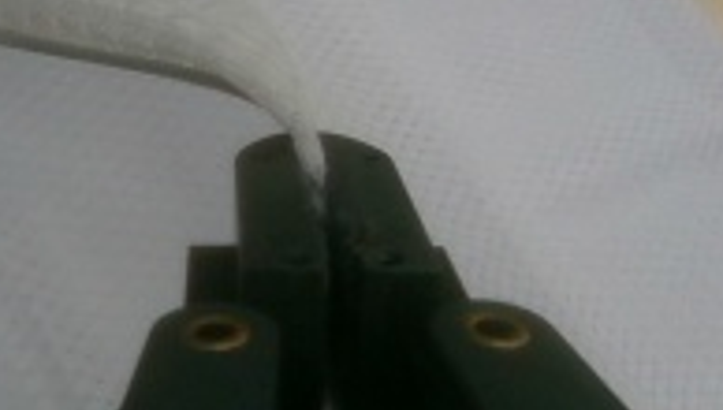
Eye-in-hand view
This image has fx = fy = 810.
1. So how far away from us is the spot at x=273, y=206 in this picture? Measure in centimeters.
Approx. 9.0 cm.
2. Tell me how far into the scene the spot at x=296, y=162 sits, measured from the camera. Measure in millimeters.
Approx. 104 mm.
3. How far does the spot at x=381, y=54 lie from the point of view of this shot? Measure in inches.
Approx. 12.0 in.
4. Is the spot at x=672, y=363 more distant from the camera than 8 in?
Yes.
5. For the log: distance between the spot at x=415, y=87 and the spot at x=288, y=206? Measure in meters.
Approx. 0.221 m.
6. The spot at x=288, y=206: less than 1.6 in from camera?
No.
